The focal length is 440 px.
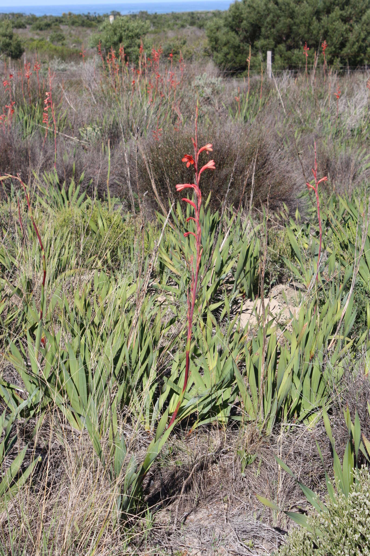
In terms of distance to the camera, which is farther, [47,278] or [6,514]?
[47,278]

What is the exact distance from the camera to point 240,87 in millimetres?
8492

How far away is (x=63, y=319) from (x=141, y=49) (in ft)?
17.4

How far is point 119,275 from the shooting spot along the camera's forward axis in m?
2.36

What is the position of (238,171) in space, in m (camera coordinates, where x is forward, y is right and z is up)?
(4.00, 0.48, 0.96)

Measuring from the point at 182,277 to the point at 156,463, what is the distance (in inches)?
42.9

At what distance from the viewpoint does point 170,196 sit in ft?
12.4

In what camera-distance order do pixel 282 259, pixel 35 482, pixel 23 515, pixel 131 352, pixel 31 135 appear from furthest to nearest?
pixel 31 135
pixel 282 259
pixel 131 352
pixel 35 482
pixel 23 515

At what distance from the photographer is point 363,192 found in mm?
3830

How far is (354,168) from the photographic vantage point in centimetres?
458

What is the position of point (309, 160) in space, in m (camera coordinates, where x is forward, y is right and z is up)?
(4.86, 1.37, 1.29)

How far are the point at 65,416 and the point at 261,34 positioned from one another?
15110mm

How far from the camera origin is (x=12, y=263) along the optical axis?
2.78 meters

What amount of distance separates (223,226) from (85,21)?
51.0m

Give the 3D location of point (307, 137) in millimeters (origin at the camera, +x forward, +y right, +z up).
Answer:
(5262, 1456, 1674)

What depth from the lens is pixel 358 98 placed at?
6840mm

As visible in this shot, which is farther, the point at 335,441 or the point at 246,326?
the point at 246,326

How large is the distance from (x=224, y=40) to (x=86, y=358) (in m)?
15.1

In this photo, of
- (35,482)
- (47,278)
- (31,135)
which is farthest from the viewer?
(31,135)

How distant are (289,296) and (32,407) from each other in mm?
1755

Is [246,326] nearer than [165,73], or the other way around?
[246,326]

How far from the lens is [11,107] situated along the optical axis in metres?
4.97

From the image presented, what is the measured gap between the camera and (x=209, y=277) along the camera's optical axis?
240cm
